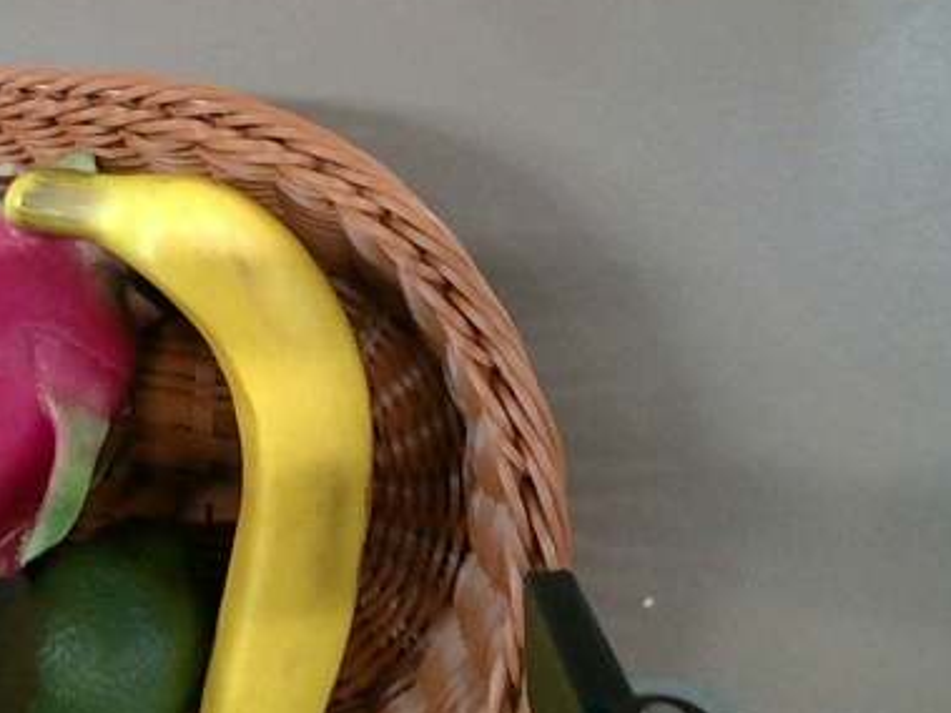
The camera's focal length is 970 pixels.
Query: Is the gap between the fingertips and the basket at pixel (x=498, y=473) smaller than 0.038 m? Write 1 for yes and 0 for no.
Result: 0
